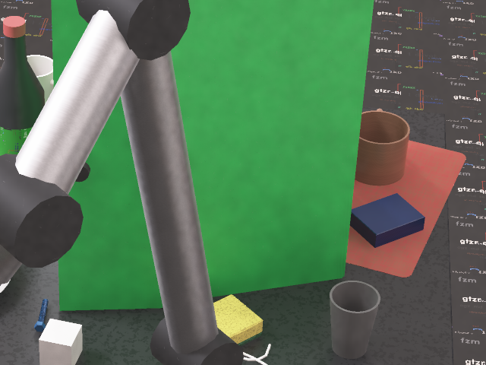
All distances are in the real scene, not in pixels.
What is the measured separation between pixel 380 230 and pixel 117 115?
0.495m

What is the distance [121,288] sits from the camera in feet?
6.937

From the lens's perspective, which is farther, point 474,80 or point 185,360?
point 474,80

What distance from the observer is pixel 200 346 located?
1.866 metres

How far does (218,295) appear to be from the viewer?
7.121 feet

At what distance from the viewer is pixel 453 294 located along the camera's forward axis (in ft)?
11.762

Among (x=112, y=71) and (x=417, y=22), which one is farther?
(x=417, y=22)

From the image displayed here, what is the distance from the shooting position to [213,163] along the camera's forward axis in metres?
2.038

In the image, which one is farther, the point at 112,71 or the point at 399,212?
the point at 399,212

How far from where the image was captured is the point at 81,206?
6.657ft

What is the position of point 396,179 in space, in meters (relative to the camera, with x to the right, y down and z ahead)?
(0.232, -0.005, 2.406)

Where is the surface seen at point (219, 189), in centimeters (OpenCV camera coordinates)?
(-3.1, 0.9, 206.5)

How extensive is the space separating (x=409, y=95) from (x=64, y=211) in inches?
112.67

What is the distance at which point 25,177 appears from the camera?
1.480 meters

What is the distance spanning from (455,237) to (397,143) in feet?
4.704

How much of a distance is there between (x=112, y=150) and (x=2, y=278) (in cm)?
49.6

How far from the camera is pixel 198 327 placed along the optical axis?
1.844 metres
